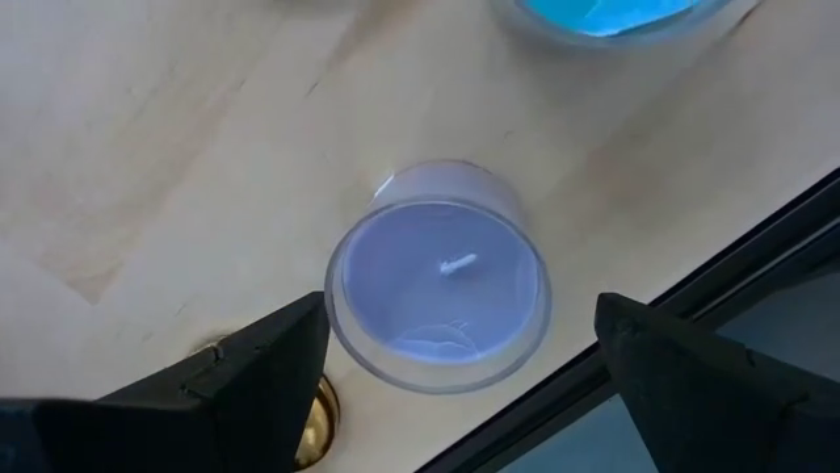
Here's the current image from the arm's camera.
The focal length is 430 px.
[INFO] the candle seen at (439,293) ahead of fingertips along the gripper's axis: 1.2 centimeters
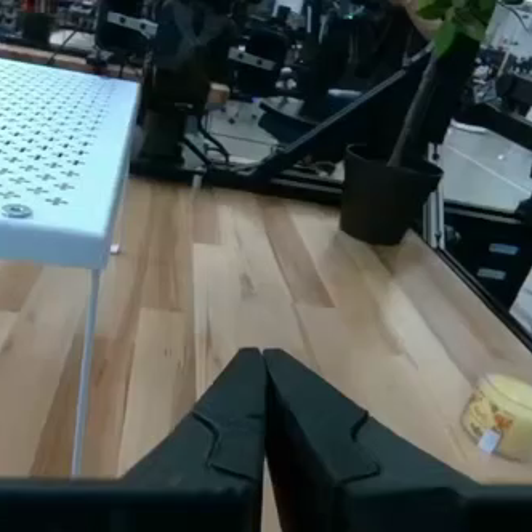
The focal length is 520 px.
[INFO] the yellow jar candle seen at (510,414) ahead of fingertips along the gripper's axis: 19.3 centimeters
